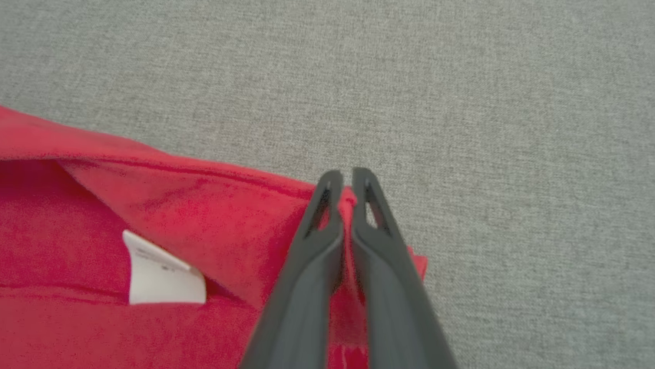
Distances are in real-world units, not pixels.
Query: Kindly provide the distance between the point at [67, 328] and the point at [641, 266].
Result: 22.8 centimetres
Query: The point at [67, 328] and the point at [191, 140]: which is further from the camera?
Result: The point at [191, 140]
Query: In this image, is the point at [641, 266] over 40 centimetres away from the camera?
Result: No
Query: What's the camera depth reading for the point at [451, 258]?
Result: 15.8 centimetres
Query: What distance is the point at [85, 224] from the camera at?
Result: 15.2 centimetres
